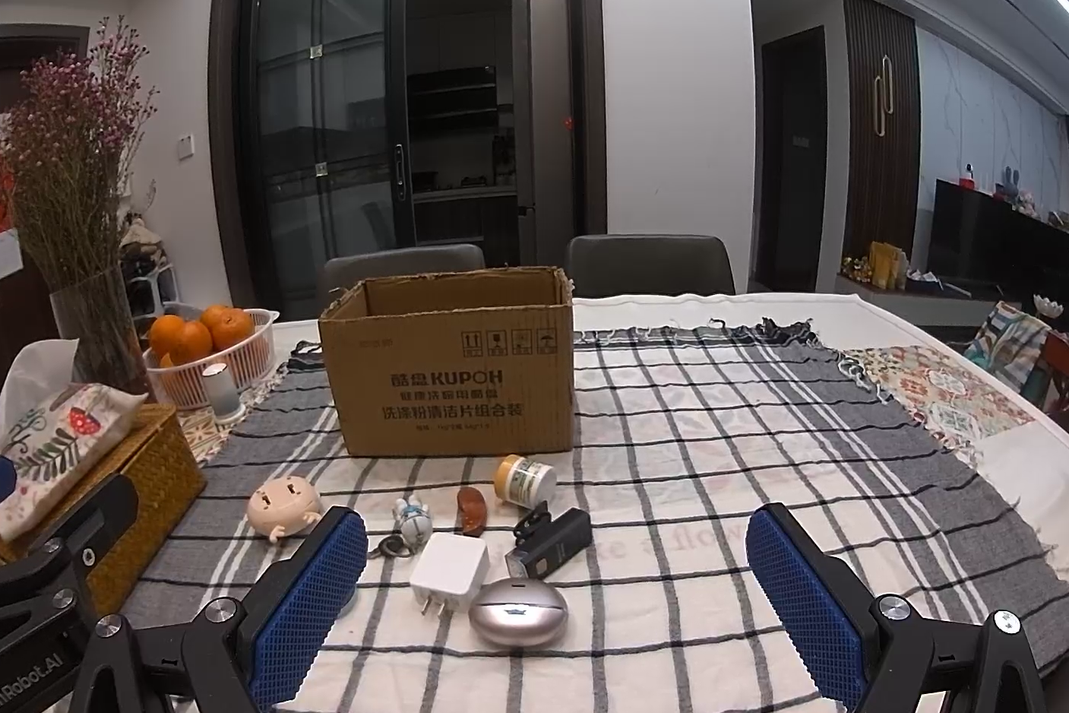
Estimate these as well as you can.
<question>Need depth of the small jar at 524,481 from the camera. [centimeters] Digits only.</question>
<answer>36.7</answer>
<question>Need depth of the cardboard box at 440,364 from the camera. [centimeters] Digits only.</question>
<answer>40.2</answer>
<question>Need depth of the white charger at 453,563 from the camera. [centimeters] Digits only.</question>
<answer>30.4</answer>
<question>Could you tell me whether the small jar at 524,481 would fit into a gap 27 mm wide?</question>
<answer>No.</answer>
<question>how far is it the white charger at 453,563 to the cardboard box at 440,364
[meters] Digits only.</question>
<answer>0.174</answer>
